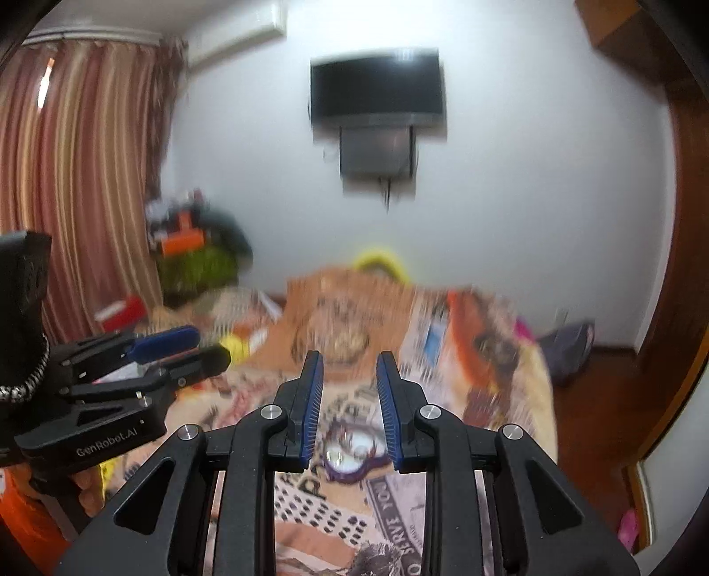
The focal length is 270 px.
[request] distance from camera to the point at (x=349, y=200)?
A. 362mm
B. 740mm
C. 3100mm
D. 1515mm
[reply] D. 1515mm
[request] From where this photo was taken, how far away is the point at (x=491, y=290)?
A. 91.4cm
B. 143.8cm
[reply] B. 143.8cm
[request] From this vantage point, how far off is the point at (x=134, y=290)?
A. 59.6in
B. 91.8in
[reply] A. 59.6in
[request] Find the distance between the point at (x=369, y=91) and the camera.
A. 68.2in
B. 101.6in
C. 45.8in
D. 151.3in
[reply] C. 45.8in
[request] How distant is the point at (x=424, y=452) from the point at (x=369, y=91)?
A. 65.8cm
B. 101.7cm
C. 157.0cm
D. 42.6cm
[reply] C. 157.0cm
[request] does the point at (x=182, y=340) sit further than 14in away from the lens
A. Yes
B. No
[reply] B. No
